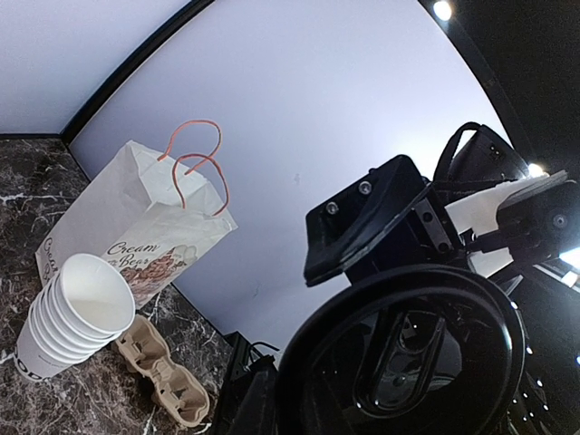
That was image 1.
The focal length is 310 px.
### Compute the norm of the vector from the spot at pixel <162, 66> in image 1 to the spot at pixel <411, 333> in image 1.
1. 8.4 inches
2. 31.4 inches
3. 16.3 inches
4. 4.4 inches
2

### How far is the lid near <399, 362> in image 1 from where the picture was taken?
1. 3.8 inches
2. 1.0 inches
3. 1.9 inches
1

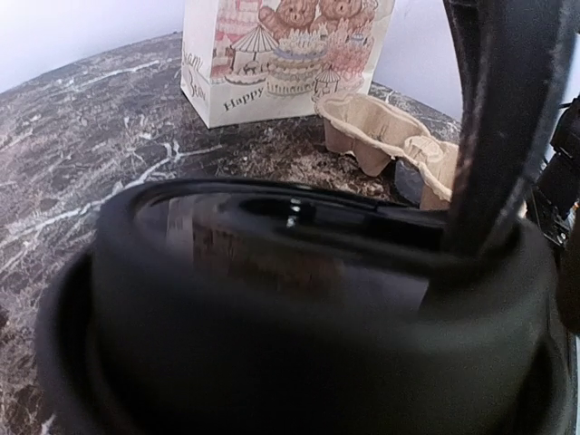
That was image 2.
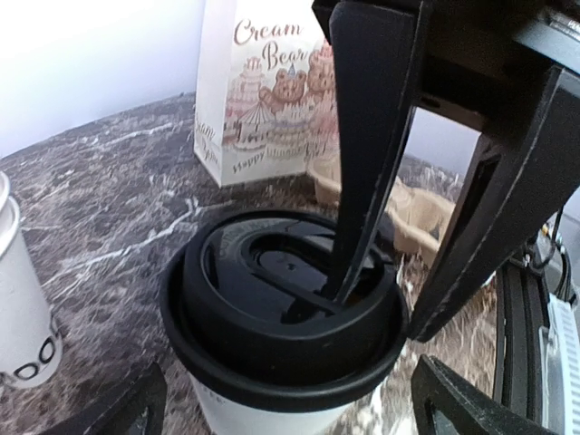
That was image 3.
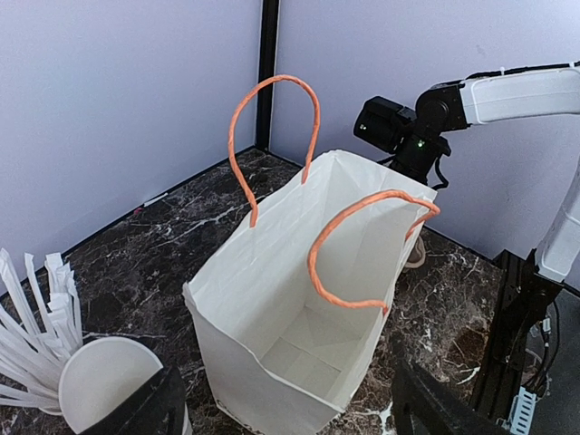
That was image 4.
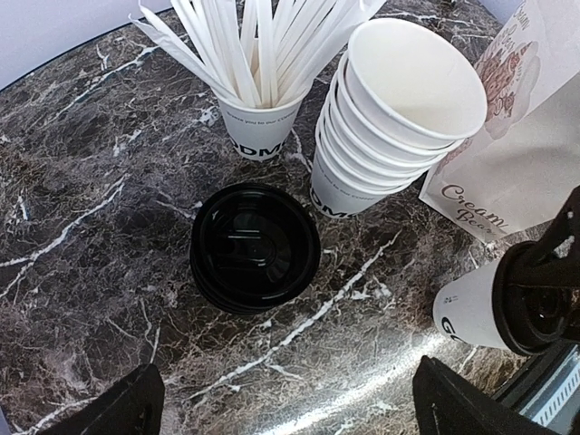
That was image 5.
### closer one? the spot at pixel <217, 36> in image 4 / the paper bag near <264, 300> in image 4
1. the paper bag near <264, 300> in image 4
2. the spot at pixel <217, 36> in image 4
1

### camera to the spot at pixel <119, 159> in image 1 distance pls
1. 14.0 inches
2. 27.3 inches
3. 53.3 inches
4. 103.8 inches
1

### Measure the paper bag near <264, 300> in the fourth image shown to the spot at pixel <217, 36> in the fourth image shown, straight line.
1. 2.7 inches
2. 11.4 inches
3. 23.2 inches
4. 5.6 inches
3

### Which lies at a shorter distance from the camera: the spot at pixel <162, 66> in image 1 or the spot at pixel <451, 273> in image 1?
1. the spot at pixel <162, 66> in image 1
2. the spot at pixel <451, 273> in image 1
2

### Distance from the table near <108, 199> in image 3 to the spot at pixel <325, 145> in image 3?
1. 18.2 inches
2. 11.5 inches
2

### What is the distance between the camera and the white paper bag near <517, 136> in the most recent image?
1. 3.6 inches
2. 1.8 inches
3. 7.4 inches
3

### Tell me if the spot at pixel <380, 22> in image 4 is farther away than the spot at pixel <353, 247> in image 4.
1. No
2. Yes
2

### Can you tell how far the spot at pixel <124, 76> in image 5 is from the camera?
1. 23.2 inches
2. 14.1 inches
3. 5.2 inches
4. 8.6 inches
2

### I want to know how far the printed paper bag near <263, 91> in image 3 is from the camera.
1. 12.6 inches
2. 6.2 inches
1

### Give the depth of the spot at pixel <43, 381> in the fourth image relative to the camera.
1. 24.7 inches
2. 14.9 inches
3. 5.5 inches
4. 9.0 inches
4

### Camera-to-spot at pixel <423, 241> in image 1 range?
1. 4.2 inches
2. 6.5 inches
2

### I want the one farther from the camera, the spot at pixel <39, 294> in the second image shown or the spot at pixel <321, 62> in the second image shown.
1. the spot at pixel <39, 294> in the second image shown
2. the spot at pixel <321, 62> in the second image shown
2

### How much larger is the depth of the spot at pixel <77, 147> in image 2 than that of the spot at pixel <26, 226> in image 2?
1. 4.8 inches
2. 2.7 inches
2

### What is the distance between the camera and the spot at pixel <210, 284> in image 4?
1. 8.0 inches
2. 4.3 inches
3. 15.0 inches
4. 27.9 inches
1

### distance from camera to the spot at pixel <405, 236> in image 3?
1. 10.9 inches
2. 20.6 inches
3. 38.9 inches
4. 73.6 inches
1

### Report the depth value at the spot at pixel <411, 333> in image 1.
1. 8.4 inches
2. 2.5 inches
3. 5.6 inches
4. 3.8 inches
4

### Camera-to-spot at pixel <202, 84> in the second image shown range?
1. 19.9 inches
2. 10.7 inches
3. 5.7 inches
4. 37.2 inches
2

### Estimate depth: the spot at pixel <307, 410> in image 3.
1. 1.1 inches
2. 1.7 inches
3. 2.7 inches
3

